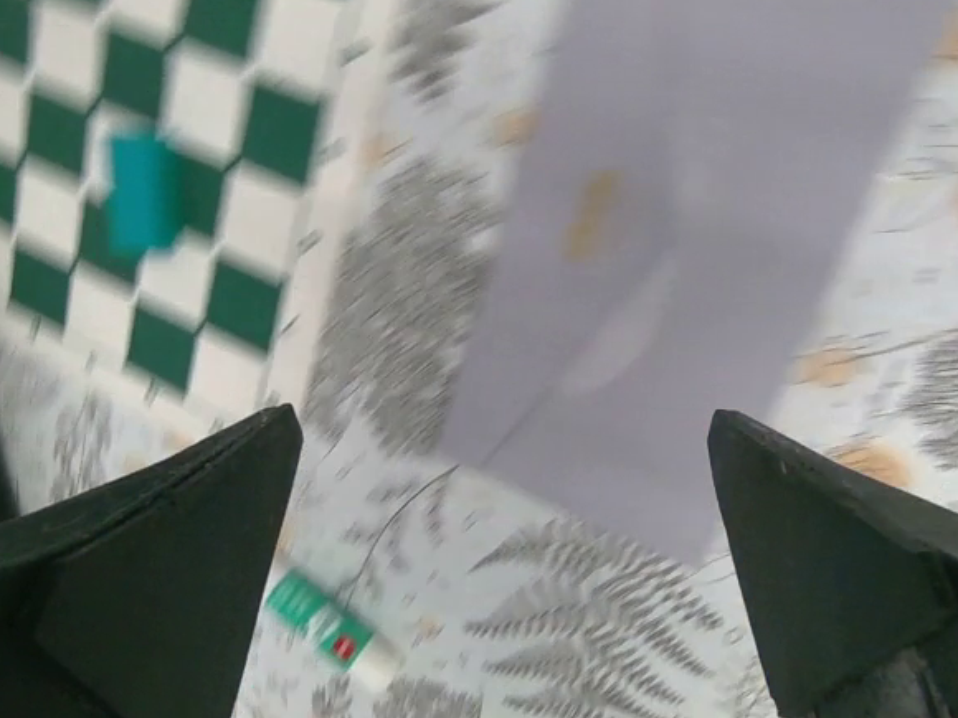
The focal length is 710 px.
What direction, left or right, puts the gripper in line with the white cap near (x=375, y=667)?
(1) right (2) left
2
Hey, is the green-and-white glue stick near (x=298, y=601) within 41cm of your fingertips right now?
(1) No (2) Yes
2
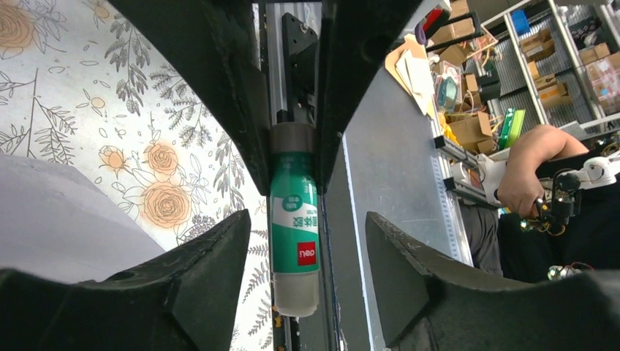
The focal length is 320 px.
Hey, is the glue stick near (x=295, y=266) within 2cm of your fingertips right now?
(1) Yes (2) No
2
